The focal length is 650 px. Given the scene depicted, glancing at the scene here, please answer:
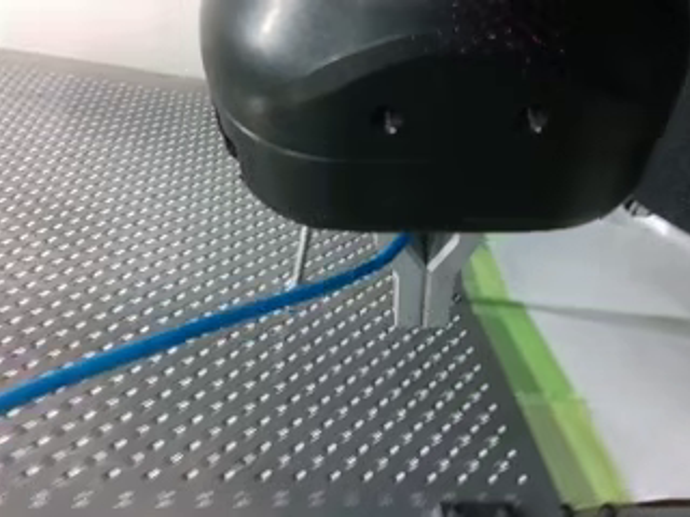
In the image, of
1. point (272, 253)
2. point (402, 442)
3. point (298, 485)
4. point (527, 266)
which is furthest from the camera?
point (527, 266)

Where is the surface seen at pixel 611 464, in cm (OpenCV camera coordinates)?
(17.8, 13.8, 42.8)

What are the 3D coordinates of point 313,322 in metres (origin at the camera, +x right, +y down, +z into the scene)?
(-0.024, 0.048, 0.497)

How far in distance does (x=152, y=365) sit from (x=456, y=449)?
20.2 centimetres

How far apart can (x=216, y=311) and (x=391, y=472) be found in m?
0.178

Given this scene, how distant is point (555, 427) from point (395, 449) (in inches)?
4.83

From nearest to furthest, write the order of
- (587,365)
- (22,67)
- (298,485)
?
(298,485), (587,365), (22,67)

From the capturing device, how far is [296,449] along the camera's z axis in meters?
0.389

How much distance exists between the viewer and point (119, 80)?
0.830 m

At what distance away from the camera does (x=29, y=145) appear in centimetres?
64.2

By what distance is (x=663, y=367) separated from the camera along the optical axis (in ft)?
1.764

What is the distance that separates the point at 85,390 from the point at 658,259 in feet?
1.979

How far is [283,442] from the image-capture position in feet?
1.279

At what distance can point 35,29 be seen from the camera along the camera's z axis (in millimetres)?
934

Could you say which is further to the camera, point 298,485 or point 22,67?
point 22,67

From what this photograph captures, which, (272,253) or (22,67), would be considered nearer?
(272,253)

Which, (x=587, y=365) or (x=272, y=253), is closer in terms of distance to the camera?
(x=587, y=365)

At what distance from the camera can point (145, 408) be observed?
0.395 meters

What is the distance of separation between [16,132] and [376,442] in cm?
48.7

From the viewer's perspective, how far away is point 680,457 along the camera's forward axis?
0.447 m

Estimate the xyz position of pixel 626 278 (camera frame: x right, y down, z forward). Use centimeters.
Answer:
(28.9, 2.1, 66.1)

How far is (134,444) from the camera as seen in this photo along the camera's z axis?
0.369m

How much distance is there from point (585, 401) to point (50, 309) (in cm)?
38.4
